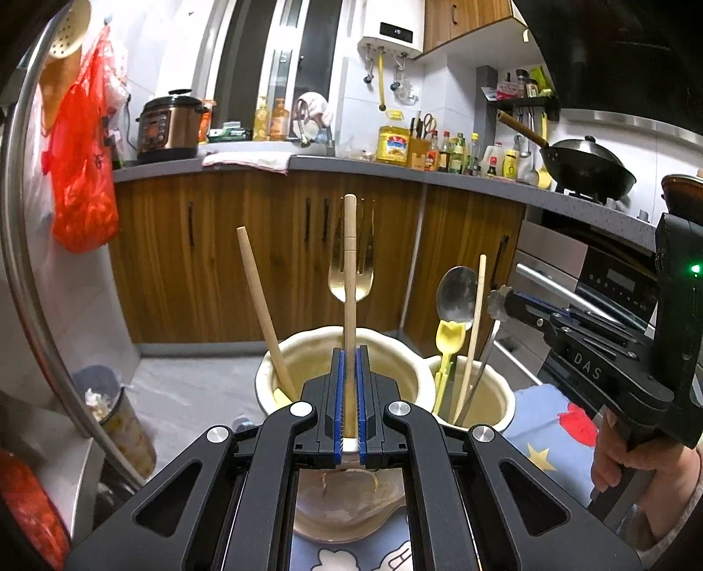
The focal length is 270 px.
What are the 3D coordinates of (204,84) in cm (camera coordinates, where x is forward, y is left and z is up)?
(103.3, 84.8, 118.0)

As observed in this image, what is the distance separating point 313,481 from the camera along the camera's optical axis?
0.326 feet

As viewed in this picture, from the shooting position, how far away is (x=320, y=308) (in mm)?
1066

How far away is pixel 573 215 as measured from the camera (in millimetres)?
394

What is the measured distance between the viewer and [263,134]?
1194 millimetres

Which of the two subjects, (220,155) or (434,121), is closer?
(220,155)

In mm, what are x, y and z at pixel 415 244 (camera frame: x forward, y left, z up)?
(1066, -255, 185)

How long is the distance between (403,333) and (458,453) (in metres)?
1.188

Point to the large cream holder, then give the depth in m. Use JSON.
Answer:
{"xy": [408, 364], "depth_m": 0.137}

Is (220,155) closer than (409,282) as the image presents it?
Yes

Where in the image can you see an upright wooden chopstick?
(350,272)

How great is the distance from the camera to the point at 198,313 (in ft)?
3.015

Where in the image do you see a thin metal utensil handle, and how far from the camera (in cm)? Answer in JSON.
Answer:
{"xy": [488, 351], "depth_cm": 19.4}

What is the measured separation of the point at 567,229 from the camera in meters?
0.468

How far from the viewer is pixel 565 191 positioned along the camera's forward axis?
0.625m

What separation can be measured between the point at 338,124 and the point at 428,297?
41.74 inches

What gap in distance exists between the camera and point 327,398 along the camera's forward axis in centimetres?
8.4

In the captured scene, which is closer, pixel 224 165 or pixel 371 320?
pixel 224 165

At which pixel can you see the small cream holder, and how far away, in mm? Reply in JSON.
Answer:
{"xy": [501, 395], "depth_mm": 165}

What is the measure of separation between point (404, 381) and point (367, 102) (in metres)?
1.557

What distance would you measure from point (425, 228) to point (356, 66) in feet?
3.461
